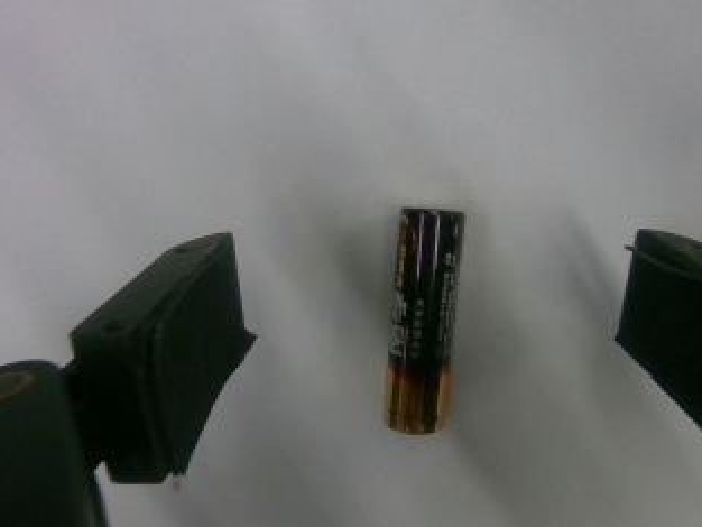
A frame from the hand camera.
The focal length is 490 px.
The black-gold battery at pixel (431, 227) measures 0.5in across.
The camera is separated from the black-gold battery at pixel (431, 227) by 4.0in.
